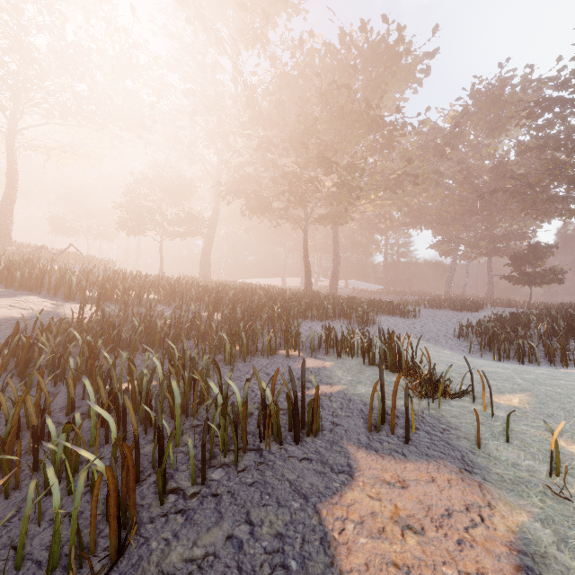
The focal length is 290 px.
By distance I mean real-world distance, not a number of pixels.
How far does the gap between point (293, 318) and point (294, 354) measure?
6.08m

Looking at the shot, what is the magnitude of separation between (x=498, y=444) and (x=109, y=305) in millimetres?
14242

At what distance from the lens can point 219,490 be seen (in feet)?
11.7

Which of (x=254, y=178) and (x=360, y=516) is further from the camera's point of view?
(x=254, y=178)

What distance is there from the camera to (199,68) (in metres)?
28.8

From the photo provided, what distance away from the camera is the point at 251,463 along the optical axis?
4105 millimetres

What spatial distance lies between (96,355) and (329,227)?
5491cm

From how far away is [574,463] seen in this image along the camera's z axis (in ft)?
13.5

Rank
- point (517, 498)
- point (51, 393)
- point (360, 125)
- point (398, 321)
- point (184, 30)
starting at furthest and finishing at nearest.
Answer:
point (184, 30) > point (360, 125) > point (398, 321) > point (51, 393) > point (517, 498)

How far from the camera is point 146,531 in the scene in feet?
9.70

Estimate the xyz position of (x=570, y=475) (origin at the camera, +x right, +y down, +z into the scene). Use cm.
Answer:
(378, 251, 383)

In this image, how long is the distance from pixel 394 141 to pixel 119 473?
37328mm

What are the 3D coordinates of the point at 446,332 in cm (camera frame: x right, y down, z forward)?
(1032, 294, 1861)

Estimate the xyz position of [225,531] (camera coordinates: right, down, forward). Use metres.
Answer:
(-0.63, 2.51, 2.96)

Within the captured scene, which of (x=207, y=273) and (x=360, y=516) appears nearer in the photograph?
(x=360, y=516)

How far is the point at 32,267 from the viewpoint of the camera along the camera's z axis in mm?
13328

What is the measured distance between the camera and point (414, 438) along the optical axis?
15.6 feet

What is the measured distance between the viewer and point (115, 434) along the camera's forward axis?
3.74 metres

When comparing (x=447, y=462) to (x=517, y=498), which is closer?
(x=517, y=498)

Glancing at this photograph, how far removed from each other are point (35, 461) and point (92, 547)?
192 centimetres

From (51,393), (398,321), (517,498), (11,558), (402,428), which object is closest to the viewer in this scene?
(11,558)

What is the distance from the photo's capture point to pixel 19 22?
53.3 feet

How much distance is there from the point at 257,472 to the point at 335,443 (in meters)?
1.38
